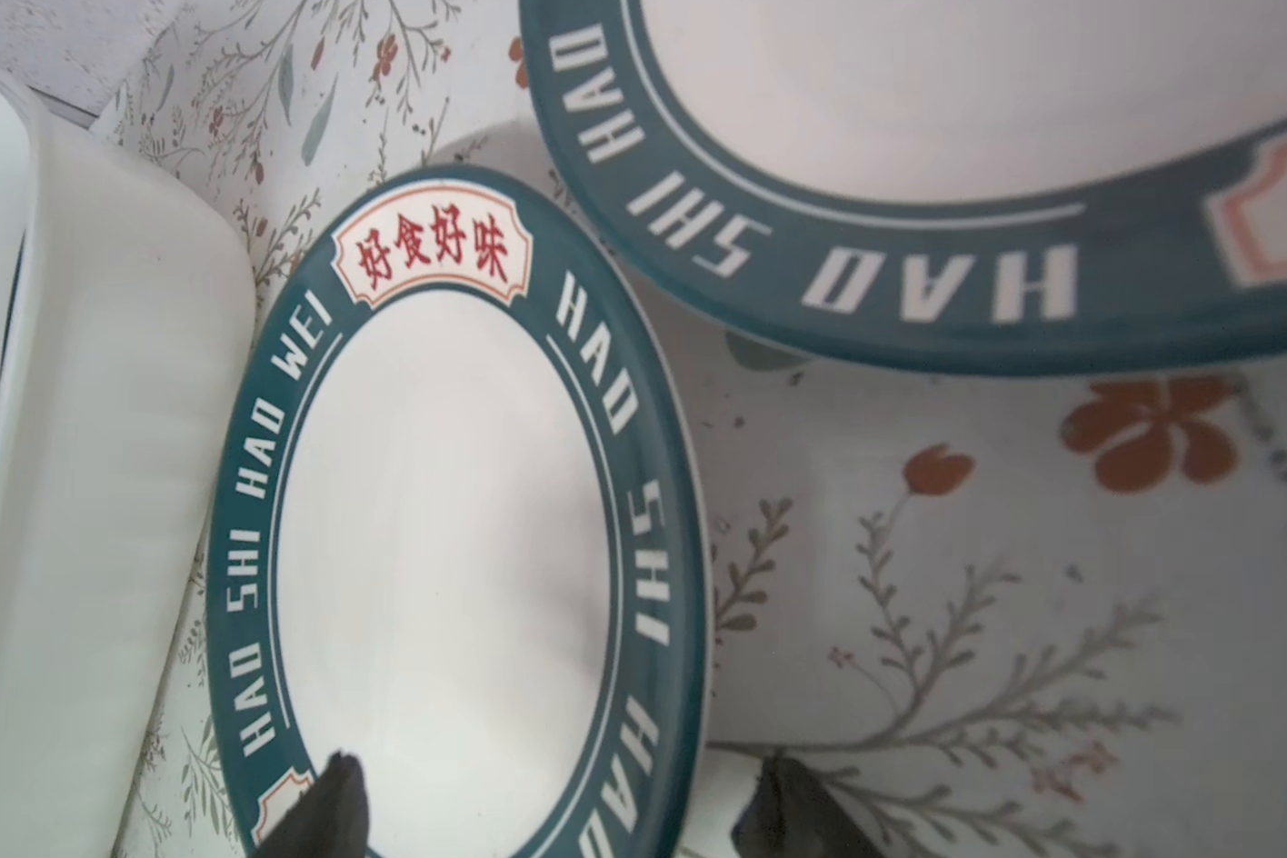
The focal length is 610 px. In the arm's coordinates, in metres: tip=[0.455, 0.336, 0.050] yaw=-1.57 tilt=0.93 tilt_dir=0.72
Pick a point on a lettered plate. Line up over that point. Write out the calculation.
Lettered plate: pixel (982, 145)
Where the gripper would land: (610, 773)
Offset right in the picture ≈ 0.061 m
Offset up in the picture ≈ 0.084 m
Picture right, in the arm's axes = (cos(yaw), sin(yaw)) = (cos(-1.57), sin(-1.57)) = (0.001, -1.000)
Picture up, in the arm's axes = (-sin(yaw), cos(yaw)) = (1.000, 0.001)
Move = offset right * picture right + offset up * picture up = 0.061 * (0.001, -1.000) + 0.084 * (1.000, 0.001) = (0.084, -0.061) m
Goal = tip + move = (0.455, 0.336) + (0.084, -0.061) = (0.539, 0.275) m
Distance to move = sqrt(0.084^2 + (-0.061)^2) = 0.104 m
Lined up already (within 0.02 m)? 0.104 >= 0.02, so no
